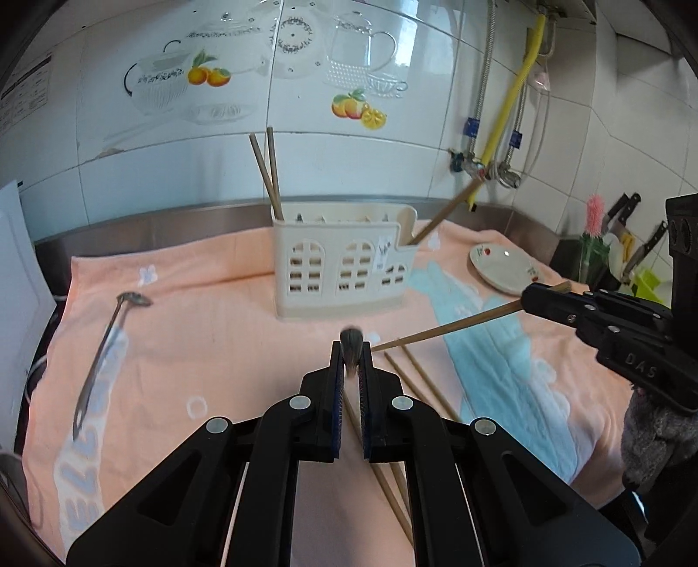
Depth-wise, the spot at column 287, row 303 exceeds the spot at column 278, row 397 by 8 cm.
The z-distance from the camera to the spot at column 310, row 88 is 32 cm.
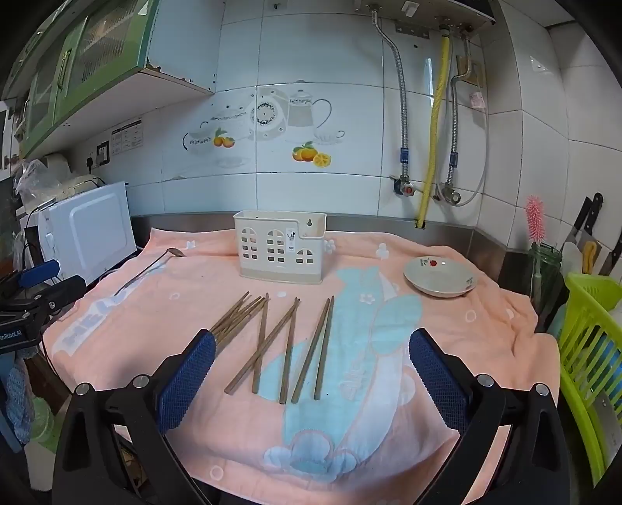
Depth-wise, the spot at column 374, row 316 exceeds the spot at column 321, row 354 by 8 cm.
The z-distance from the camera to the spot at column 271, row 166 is 59 cm.
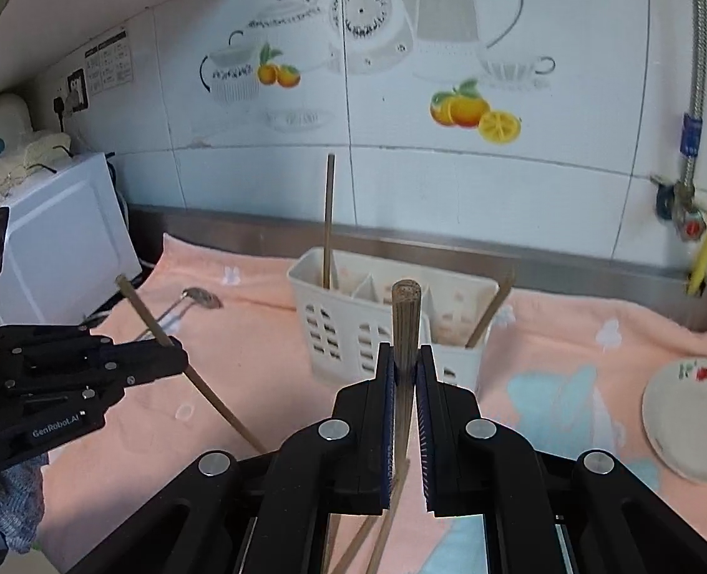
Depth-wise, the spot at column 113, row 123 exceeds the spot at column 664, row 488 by 34 cm.
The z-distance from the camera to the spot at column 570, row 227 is 39 cm.
